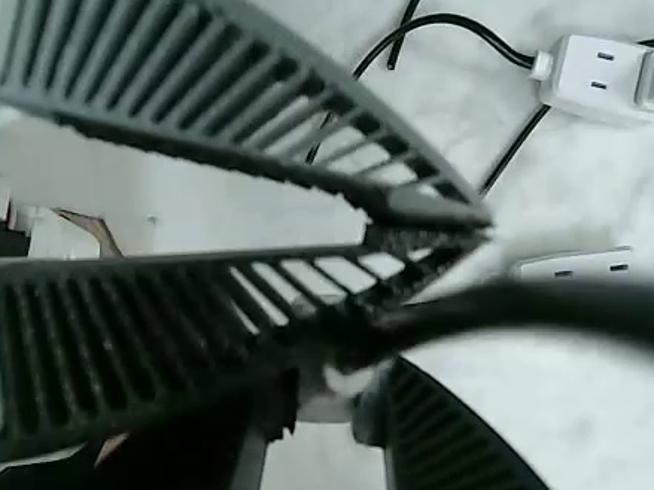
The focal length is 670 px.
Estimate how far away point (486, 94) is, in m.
0.30
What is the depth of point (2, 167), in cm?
30.4
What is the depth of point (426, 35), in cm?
30.9
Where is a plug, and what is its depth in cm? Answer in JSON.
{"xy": [590, 75], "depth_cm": 28.5}
